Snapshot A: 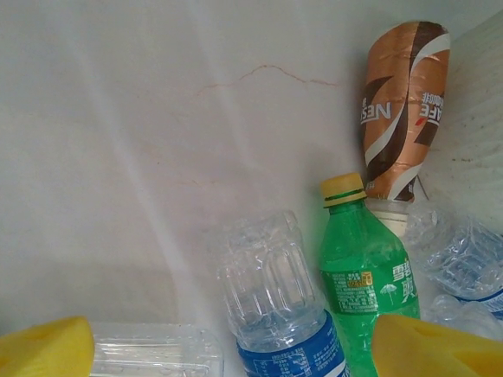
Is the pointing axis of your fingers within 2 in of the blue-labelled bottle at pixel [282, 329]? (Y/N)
N.

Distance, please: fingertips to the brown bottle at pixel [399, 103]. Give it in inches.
9.1 in.

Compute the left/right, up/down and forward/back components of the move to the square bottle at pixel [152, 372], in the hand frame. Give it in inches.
Left 1.5 in, down 2.8 in and forward 1.7 in.

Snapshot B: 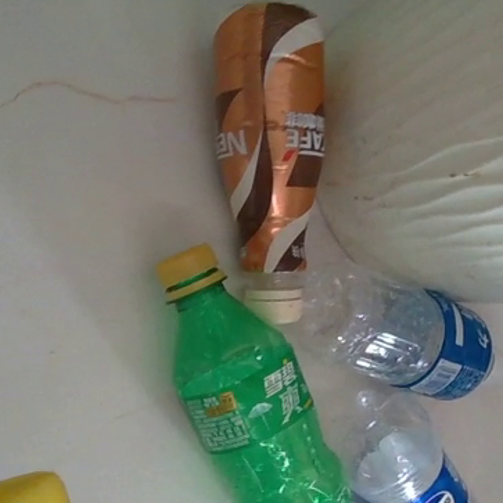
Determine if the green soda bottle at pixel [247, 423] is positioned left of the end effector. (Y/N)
Y.

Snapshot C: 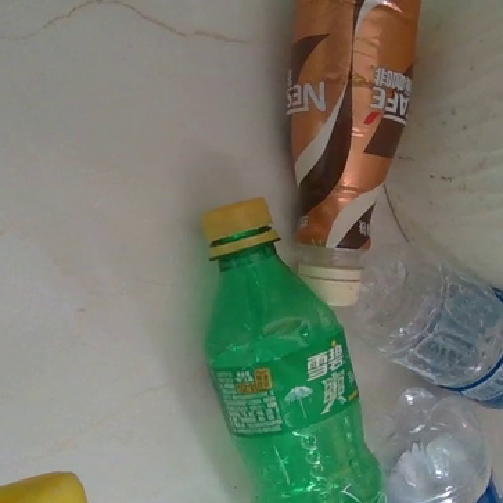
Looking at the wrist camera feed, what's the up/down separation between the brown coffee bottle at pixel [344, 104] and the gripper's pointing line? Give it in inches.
Up 1.8 in.

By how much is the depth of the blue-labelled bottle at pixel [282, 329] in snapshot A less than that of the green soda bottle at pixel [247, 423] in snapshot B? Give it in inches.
2.2 in.

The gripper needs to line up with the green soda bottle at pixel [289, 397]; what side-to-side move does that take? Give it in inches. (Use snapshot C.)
Left 0.4 in.

